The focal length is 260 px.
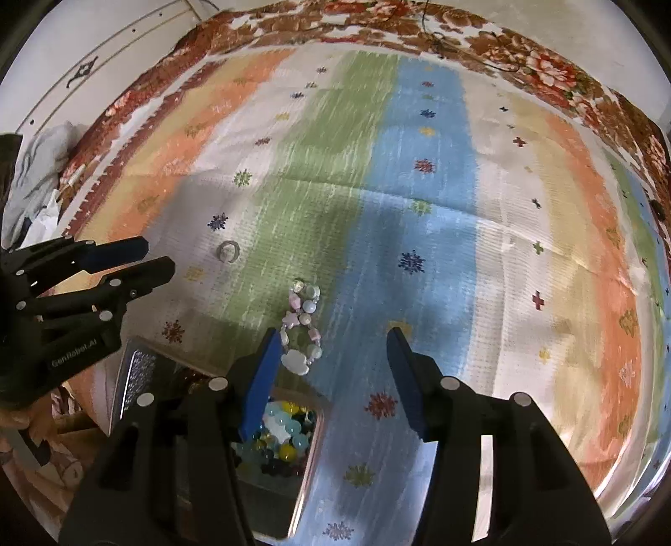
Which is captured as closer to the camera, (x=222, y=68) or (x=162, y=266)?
(x=162, y=266)

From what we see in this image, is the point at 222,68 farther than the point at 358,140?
Yes

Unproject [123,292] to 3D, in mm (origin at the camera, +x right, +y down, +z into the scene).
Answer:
(-114, 11, 104)

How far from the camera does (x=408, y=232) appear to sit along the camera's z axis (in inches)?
8.88

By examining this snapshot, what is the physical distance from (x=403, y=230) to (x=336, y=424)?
6.82 inches

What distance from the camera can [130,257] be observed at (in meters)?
0.142

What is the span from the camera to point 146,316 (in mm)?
203

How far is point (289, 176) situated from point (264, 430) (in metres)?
0.241

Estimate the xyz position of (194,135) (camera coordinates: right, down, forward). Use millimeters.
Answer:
(-210, -205, 304)

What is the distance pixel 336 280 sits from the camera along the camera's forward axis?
0.701 ft

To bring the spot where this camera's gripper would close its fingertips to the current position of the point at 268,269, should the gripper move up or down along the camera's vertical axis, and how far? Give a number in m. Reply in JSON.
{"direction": "up", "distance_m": 0.039}

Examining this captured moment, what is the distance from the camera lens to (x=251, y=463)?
15.4 centimetres

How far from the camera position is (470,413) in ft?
0.199

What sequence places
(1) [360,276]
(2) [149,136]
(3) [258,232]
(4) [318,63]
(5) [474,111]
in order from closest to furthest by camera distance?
(1) [360,276]
(3) [258,232]
(5) [474,111]
(2) [149,136]
(4) [318,63]

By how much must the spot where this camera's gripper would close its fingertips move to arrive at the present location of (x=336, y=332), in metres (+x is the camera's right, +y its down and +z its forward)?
(0.000, 0.011, 0.069)

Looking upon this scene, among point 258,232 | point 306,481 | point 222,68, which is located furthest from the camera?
point 222,68

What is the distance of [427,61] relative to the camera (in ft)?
1.227

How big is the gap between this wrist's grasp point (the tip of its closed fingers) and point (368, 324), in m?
0.073

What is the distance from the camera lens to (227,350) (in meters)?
0.197

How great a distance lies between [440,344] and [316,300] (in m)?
0.105

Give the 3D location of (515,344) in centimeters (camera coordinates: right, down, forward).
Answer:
(15.7, 6.3, 17.8)

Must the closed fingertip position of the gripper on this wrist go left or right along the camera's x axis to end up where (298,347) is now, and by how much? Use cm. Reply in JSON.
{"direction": "left", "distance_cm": 3.0}

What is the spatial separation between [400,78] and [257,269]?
395 millimetres

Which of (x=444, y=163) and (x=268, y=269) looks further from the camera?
(x=444, y=163)

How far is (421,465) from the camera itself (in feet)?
0.480

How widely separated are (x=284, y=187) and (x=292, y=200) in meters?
0.020

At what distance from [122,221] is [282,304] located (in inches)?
10.37
